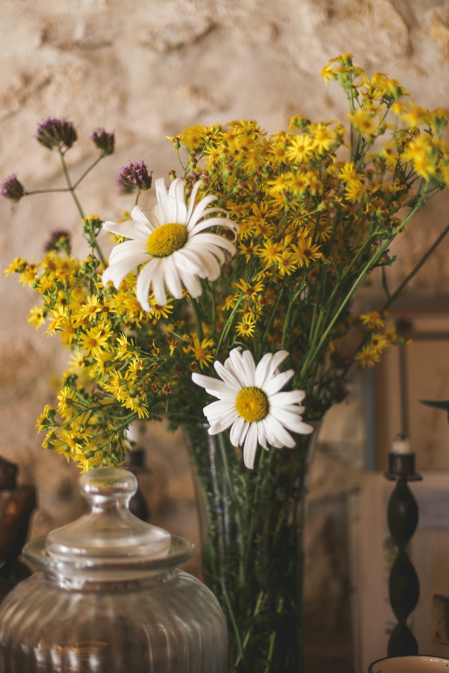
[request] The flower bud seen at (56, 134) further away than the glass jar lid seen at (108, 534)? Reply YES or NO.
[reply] YES.
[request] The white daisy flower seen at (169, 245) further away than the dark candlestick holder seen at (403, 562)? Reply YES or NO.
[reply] NO.
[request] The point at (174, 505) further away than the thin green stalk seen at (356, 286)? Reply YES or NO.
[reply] YES.
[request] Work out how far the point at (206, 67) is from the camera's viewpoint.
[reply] 98.4 centimeters.
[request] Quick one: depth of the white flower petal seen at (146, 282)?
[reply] 64.4 centimeters.
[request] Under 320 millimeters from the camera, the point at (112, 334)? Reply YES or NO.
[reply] NO.
